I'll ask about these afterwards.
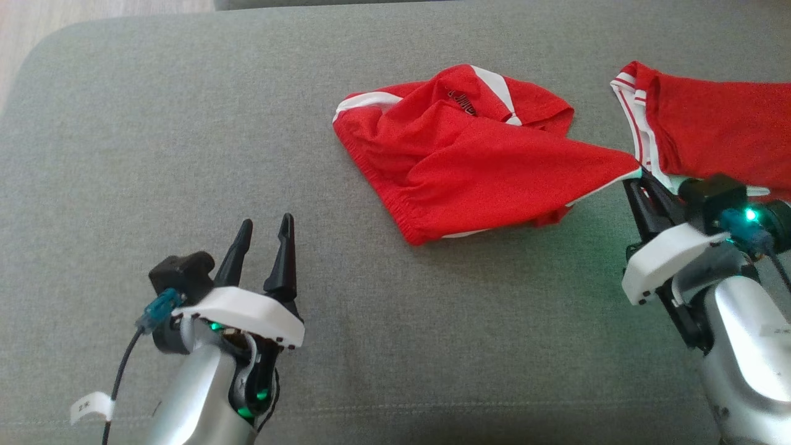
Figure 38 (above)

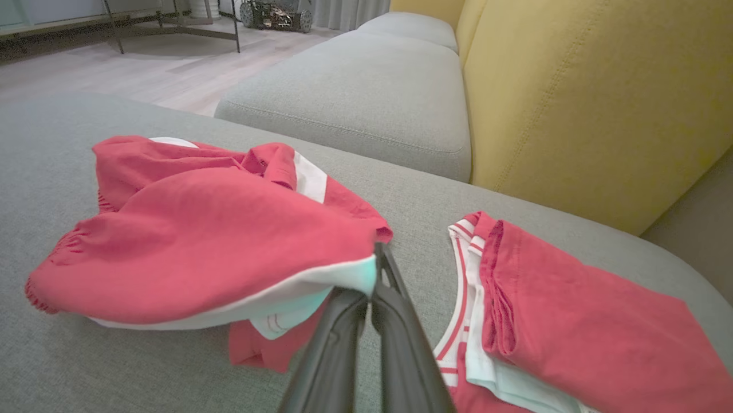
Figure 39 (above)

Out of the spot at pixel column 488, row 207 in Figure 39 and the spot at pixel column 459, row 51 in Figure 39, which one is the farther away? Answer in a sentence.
Between the spot at pixel column 488, row 207 in Figure 39 and the spot at pixel column 459, row 51 in Figure 39, the more distant from the lens is the spot at pixel column 459, row 51 in Figure 39.
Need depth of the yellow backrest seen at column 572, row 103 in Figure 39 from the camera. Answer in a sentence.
The yellow backrest seen at column 572, row 103 in Figure 39 has a depth from the camera of 38.9 centimetres.
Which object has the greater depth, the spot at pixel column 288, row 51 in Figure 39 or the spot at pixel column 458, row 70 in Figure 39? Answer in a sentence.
Between the spot at pixel column 288, row 51 in Figure 39 and the spot at pixel column 458, row 70 in Figure 39, the greater distance from the camera belongs to the spot at pixel column 288, row 51 in Figure 39.
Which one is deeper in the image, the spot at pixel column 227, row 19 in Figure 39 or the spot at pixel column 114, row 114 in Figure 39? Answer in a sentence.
Between the spot at pixel column 114, row 114 in Figure 39 and the spot at pixel column 227, row 19 in Figure 39, the more distant from the lens is the spot at pixel column 227, row 19 in Figure 39.
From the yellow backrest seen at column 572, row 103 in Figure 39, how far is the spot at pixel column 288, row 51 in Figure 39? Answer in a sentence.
A string stretched from the yellow backrest seen at column 572, row 103 in Figure 39 to the spot at pixel column 288, row 51 in Figure 39 would measure 237.4 centimetres.
